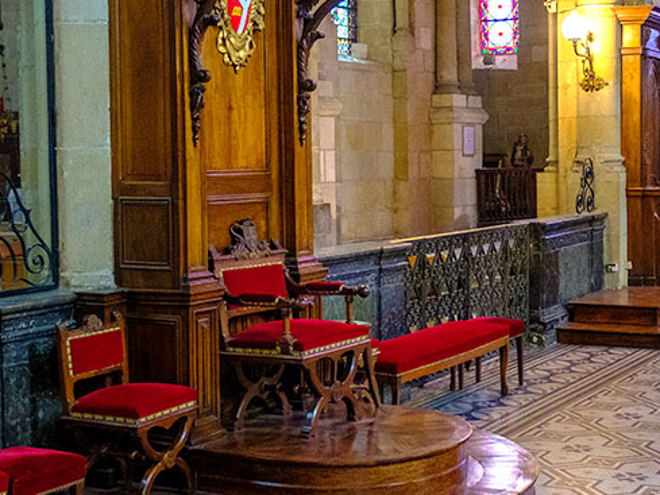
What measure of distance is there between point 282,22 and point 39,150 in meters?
1.43

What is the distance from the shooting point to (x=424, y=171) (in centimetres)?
1760

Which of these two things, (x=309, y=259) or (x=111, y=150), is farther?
(x=309, y=259)

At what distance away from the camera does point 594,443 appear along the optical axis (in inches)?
258

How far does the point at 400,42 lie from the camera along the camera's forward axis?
1710 cm

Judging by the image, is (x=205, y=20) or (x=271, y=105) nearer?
(x=205, y=20)

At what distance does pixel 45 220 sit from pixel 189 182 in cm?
92

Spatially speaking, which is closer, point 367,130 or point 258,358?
point 258,358

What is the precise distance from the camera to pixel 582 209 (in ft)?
39.1

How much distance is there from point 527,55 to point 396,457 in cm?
1806

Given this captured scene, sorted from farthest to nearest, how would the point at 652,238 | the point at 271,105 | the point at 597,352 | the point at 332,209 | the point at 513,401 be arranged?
1. the point at 332,209
2. the point at 652,238
3. the point at 597,352
4. the point at 513,401
5. the point at 271,105

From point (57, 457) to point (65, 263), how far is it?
1090 millimetres

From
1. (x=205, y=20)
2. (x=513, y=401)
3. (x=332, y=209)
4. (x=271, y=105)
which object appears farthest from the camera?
(x=332, y=209)

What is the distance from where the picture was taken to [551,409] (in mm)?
7439

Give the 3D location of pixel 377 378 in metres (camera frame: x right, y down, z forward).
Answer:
(0.27, 0.74, 6.64)

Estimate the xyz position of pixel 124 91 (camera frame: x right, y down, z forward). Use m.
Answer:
(-0.91, -0.69, 5.21)

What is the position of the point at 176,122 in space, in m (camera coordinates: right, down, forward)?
(-0.66, -0.54, 5.08)

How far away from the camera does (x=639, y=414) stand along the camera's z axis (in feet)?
23.8

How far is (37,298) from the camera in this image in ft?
16.8

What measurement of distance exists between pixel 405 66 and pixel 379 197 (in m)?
1.96

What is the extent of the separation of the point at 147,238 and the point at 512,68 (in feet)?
58.7

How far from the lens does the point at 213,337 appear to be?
5.30 meters

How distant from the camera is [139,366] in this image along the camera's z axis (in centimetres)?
528
